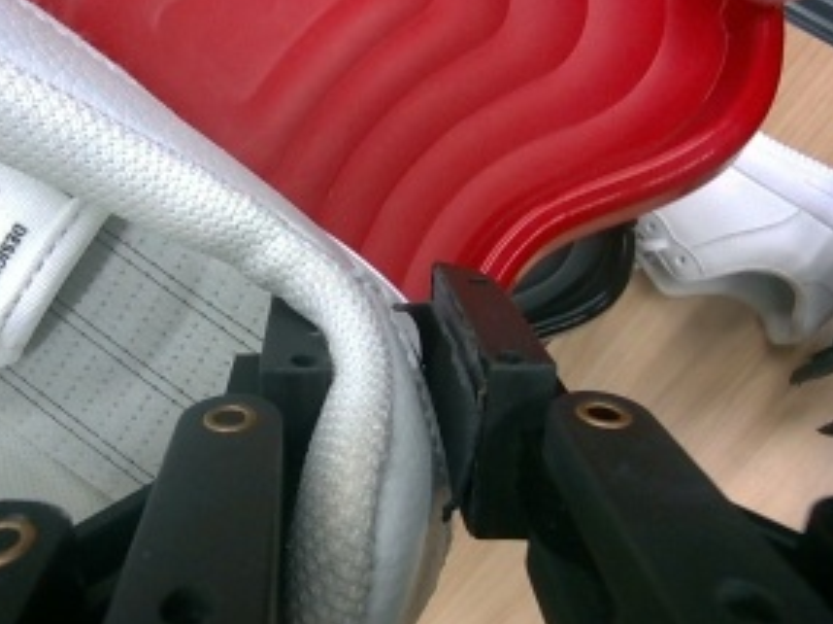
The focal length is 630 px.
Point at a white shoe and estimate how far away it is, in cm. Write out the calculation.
Location: (776, 237)
Edges: (736, 295), (805, 157)
Size in pixels = √((805 - 736)² + (295 - 157)²) = 154 px
Real size ≈ 10.6 cm
Depth = focal length · real size / size in pixels = 630 · 10.6 / 154 = 43.4 cm
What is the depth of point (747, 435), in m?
0.474
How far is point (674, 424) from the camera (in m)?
0.486
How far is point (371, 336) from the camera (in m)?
0.092
